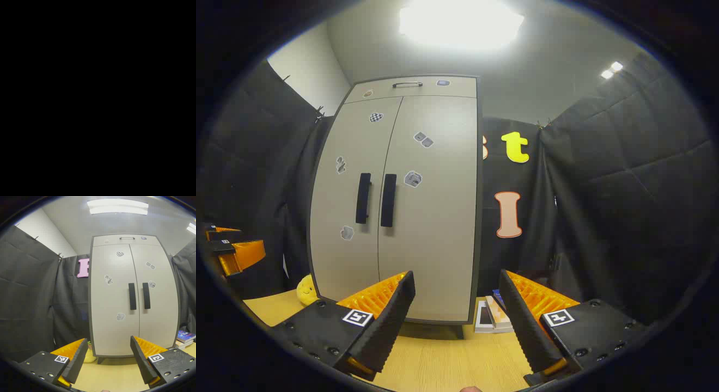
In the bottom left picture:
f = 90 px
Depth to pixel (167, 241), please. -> 152 centimeters
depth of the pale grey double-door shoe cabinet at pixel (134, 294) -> 42 centimeters
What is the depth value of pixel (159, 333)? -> 35 centimeters
